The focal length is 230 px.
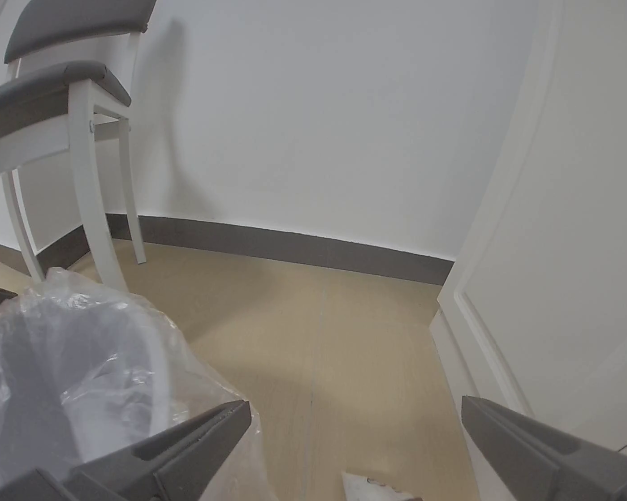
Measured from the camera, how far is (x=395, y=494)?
163 millimetres

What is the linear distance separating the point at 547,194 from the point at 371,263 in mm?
489

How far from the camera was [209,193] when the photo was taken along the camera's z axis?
0.630 m

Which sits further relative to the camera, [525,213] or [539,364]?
[525,213]

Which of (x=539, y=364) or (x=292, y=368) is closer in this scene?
(x=539, y=364)

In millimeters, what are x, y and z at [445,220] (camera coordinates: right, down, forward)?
(357, -93, 577)

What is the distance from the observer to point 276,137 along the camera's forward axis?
549mm

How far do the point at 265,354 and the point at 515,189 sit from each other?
493 millimetres

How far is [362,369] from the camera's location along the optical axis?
38.0 centimetres

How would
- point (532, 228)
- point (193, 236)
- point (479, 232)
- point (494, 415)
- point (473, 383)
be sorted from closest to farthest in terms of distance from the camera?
point (494, 415) < point (532, 228) < point (473, 383) < point (479, 232) < point (193, 236)

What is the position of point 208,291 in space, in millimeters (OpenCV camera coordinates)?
(-253, 91, 535)

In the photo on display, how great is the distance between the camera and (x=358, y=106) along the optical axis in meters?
0.494

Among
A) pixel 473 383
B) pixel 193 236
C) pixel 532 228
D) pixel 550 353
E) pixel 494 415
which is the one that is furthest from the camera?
pixel 193 236

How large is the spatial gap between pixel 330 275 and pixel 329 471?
0.480 m

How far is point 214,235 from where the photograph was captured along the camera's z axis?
67.7 cm

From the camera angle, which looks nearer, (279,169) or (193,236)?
(279,169)

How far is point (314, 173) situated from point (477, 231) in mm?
396

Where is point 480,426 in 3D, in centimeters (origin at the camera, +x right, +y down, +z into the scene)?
(6.2, 6.6, 5.7)

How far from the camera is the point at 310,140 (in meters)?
0.543

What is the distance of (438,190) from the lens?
1.790ft

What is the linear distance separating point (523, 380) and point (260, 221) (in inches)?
25.89

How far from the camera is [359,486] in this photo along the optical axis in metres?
0.177

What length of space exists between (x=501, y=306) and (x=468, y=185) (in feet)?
1.314
